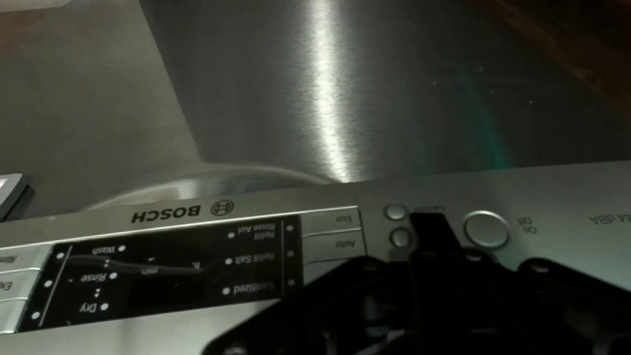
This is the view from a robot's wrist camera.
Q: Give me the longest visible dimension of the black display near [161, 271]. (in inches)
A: Approximately 4.6 inches.
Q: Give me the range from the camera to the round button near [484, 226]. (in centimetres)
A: 19.5 centimetres or so.
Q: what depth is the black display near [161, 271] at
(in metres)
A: Somewhere near 0.183 metres.
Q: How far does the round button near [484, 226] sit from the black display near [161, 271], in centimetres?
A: Straight line: 15.3 centimetres.
